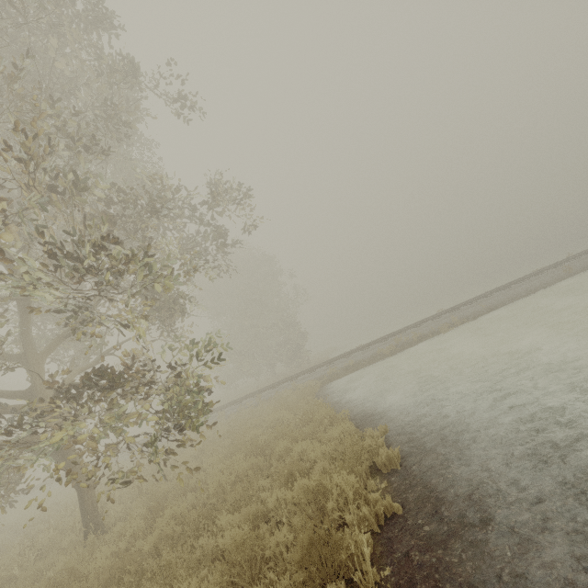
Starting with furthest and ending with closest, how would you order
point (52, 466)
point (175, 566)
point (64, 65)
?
point (52, 466) > point (64, 65) > point (175, 566)

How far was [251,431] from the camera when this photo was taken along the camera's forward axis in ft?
33.8

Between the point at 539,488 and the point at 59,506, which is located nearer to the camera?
the point at 539,488

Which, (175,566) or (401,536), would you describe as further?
(175,566)

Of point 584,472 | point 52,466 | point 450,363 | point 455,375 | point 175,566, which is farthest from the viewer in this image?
point 52,466

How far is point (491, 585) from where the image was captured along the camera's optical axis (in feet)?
9.31

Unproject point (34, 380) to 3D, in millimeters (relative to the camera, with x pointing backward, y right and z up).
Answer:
(-8219, -7256, -2427)

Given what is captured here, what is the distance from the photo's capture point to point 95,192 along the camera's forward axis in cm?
618

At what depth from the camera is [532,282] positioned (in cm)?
2038

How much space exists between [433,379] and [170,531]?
881cm

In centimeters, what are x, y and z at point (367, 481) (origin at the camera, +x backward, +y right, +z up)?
(-525, 131, -336)

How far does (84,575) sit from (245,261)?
27.8 meters

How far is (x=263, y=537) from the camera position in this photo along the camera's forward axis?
4773 millimetres

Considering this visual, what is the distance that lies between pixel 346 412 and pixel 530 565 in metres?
6.37

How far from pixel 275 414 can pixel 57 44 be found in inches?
508

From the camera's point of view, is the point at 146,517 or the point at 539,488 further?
the point at 146,517

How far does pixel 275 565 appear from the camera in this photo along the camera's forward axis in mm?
4215

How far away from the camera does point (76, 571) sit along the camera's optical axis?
543 centimetres

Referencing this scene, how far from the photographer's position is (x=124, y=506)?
30.4 feet

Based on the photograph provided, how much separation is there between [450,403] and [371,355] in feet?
38.8

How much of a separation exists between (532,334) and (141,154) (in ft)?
59.1

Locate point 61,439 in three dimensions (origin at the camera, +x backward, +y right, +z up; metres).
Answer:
(-4.67, -3.70, -2.31)

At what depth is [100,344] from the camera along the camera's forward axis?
946 cm
